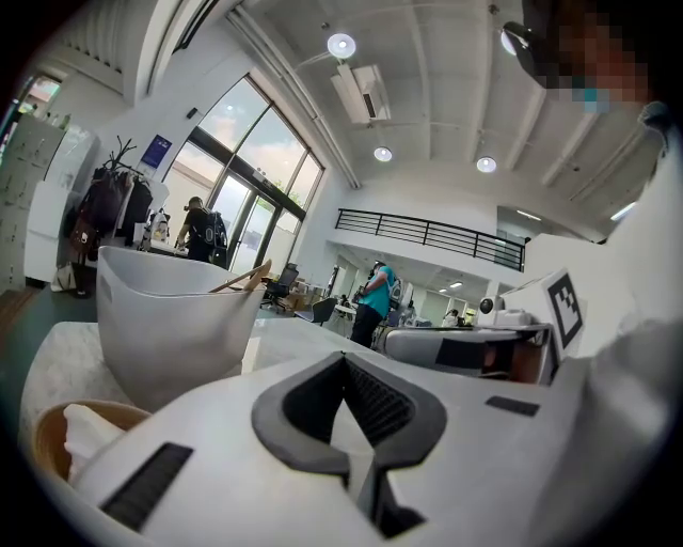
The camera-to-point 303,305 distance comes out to 4.4 metres.
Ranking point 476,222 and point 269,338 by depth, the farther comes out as point 476,222.
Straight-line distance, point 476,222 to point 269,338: 5.8 metres.
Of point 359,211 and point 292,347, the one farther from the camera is point 359,211.
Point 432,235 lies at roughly 4.4 metres from the camera.
